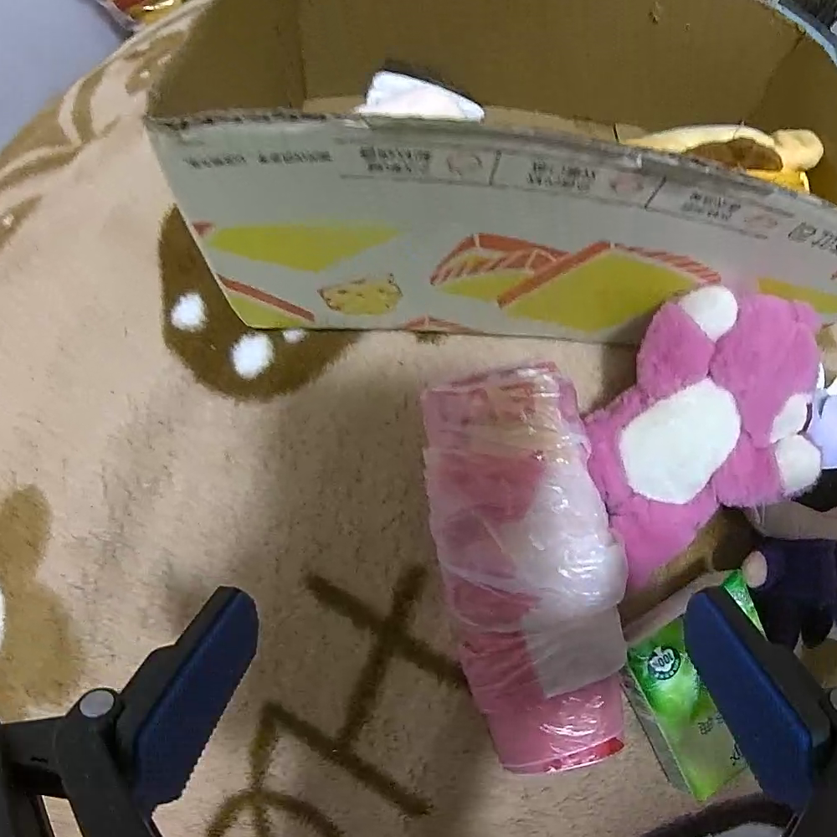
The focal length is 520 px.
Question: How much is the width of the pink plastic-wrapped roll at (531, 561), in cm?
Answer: About 5.5 cm.

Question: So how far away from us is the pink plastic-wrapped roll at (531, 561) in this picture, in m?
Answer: About 0.145 m.

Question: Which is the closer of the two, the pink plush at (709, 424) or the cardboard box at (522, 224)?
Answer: The cardboard box.

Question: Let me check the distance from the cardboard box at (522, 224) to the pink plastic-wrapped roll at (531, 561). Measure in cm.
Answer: About 9.4 cm.

